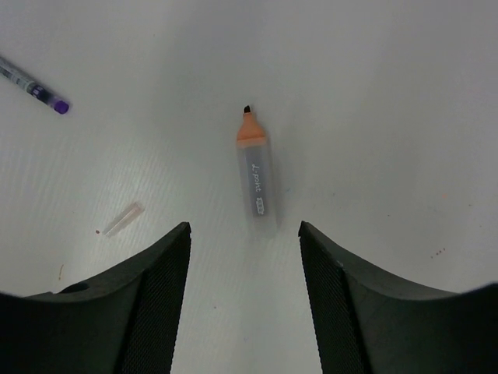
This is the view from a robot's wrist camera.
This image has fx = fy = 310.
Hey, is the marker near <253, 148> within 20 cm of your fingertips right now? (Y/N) Y
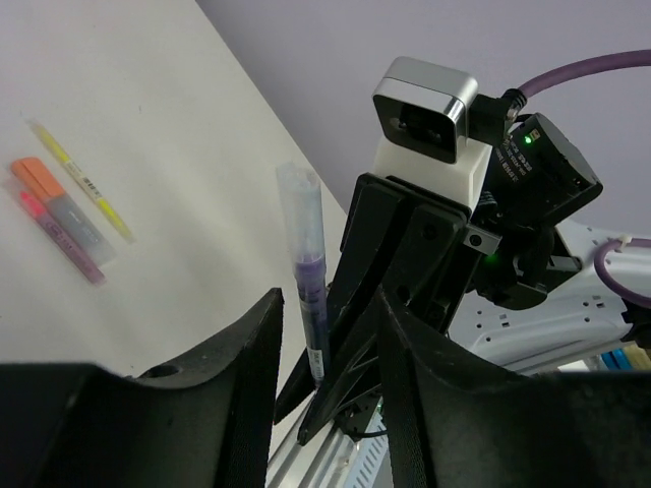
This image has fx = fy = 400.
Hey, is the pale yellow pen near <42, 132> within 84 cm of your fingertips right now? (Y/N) Y
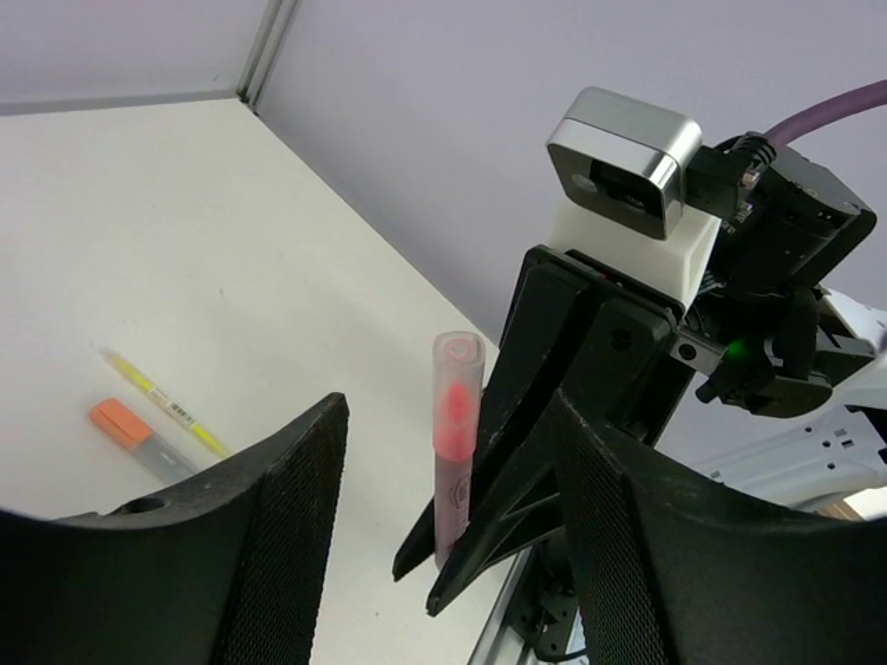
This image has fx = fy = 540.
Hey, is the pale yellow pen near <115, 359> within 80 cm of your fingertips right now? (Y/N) Y
